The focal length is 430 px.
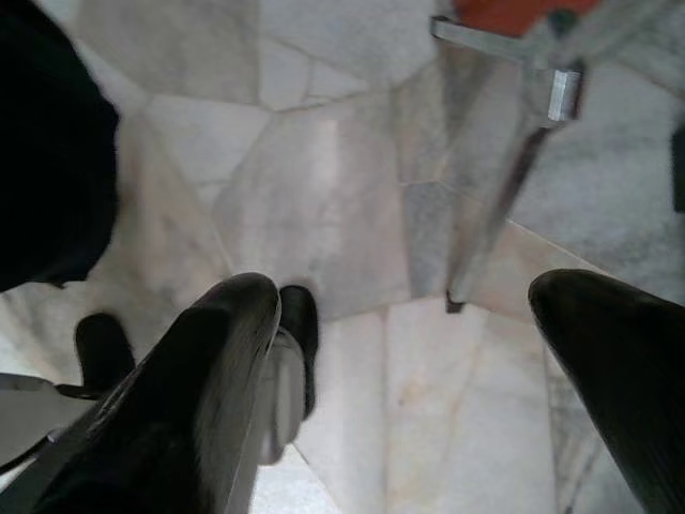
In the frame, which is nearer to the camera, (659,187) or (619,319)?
(619,319)

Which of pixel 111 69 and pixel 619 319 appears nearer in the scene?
pixel 619 319

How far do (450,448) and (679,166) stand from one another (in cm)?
52.8

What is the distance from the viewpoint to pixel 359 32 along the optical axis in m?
0.625

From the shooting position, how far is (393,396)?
63.7cm

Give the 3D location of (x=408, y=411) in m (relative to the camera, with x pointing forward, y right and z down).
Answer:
(0.638, 0.097, 0.234)

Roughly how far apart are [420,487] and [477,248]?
38.3 cm

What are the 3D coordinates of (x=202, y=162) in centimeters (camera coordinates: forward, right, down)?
(63.1, -20.5, -13.4)

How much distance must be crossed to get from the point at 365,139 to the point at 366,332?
0.282 metres

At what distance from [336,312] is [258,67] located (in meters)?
0.375

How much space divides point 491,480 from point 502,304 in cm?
26.6

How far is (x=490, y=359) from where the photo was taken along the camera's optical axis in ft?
2.092

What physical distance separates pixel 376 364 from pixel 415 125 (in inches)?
13.96

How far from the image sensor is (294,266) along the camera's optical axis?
634mm

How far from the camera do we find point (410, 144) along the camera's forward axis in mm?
629

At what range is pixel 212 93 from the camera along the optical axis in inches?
24.75

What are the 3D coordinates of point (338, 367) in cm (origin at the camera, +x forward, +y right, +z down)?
(63.5, -0.6, 16.8)

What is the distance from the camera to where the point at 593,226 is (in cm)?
63.6

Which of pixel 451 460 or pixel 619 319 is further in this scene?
pixel 451 460

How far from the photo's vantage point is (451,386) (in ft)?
2.094

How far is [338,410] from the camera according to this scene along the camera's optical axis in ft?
2.086
